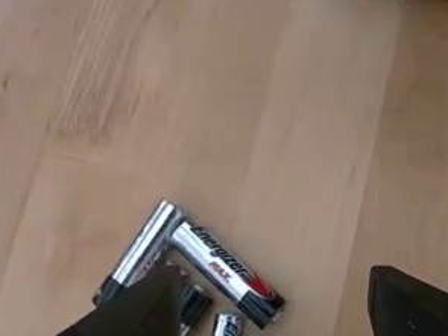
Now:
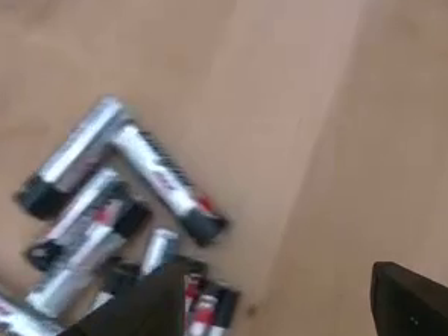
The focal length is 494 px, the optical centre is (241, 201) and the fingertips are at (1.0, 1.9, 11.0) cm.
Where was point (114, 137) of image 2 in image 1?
[173, 236]
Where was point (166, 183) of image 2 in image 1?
[222, 271]
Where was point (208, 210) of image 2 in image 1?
[264, 292]
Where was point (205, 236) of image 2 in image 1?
[264, 316]
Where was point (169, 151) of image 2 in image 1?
[222, 242]
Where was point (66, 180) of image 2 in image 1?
[135, 280]
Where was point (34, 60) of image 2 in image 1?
[98, 178]
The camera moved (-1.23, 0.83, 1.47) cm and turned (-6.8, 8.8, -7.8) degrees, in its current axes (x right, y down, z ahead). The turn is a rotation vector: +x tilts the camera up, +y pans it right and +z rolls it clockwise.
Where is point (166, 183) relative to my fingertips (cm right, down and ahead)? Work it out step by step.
Same point in image 1: (222, 271)
Lens distortion: small
Without the rotation = (222, 271) rotated by (6.8, -8.8, 7.8) degrees = (140, 204)
Shift in x = 140 - 166 = -26 px
Pixels from centre = 140 - 241 = -101 px
Depth = (focal length · move right - pixels from centre · move ahead) / shift = (494 · (-1.23) - (-101) · 1.47) / (-26) = (-607.62 - (-148.47)) / (-26) = -459.15 / (-26) = 17.7 cm
Right of the camera = (x - centre x) · depth / focal length = (166 - 241) · 17.7 / 494 = -2.7 cm
Down from the camera = (y - centre y) · depth / focal length = (183 - 201) · 17.7 / 494 = -0.6 cm
From the fingertips = (right, down, depth) - fingertips = (-2.7, -0.6, 17.7) - (1.0, 1.9, 11.0) = (-3.7, -2.5, 6.7) cm
Between the fingers? no
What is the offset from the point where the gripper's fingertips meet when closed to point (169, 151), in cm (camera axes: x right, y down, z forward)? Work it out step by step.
Same point in image 1: (222, 242)
Lens distortion: small
Without the rotation = (222, 242) rotated by (6.8, -8.8, 7.8) degrees = (144, 175)
Shift in x = 144 - 169 = -25 px
Pixels from centre = 144 - 241 = -97 px
Depth = (focal length · move right - pixels from centre · move ahead) / shift = (494 · (-1.23) - (-97) · 1.47) / (-25) = (-607.62 - (-142.59)) / (-25) = -465.03 / (-25) = 18.6 cm
Right of the camera = (x - centre x) · depth / focal length = (169 - 241) · 18.6 / 494 = -2.7 cm
Down from the camera = (y - centre y) · depth / focal length = (151 - 201) · 18.6 / 494 = -1.9 cm
From the fingertips = (right, down, depth) - fingertips = (-2.7, -1.9, 18.6) - (1.0, 1.9, 11.0) = (-3.7, -3.8, 7.6) cm
Between the fingers? no
